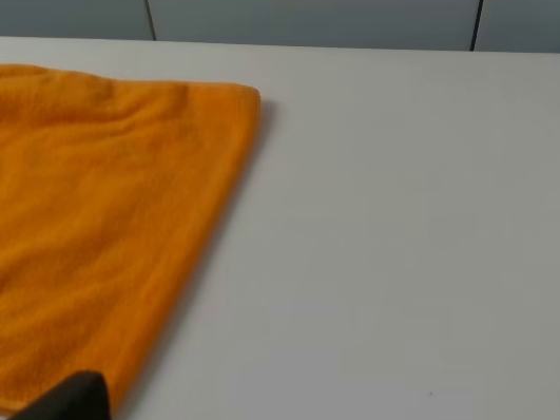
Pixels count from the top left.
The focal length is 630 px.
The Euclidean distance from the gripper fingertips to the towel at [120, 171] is 0.447m.
